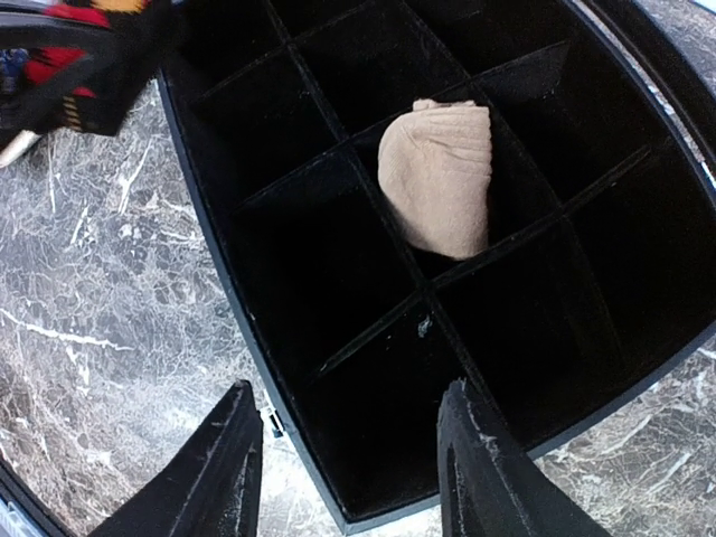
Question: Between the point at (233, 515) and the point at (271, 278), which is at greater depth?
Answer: The point at (271, 278)

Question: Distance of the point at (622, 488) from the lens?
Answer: About 175 mm

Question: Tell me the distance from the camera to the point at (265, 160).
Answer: About 246 mm

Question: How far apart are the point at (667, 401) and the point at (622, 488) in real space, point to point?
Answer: About 64 mm

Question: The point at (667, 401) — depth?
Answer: About 181 mm

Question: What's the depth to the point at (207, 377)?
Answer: About 257 mm

